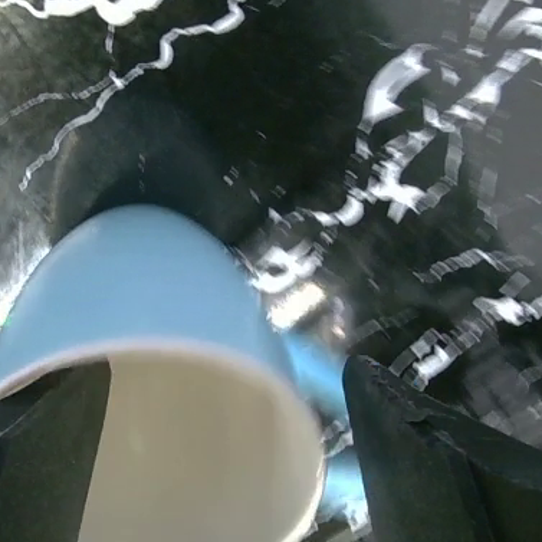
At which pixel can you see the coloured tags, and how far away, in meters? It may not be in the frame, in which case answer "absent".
absent
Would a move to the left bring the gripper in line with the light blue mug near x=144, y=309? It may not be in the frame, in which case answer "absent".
Yes
